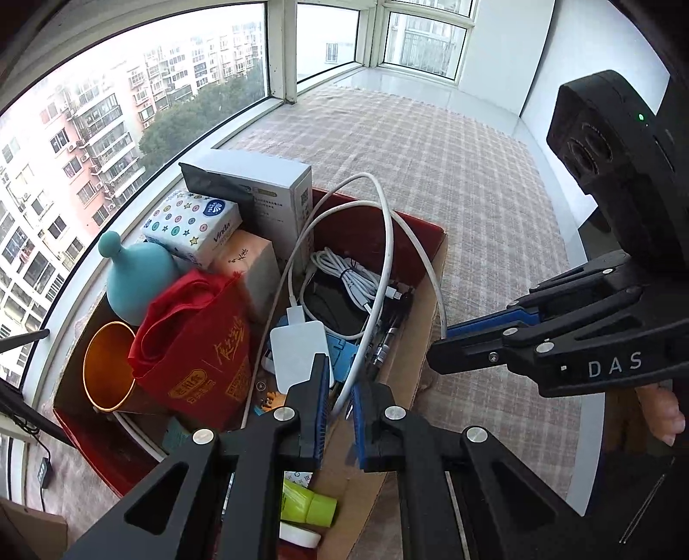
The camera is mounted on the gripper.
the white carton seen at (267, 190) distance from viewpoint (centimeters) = 18.5
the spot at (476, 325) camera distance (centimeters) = 13.8
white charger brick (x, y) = (299, 351)
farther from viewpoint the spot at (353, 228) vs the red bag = spot at (353, 228)
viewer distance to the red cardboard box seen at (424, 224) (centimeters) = 20.8
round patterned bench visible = NO.
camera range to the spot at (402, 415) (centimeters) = 7.6
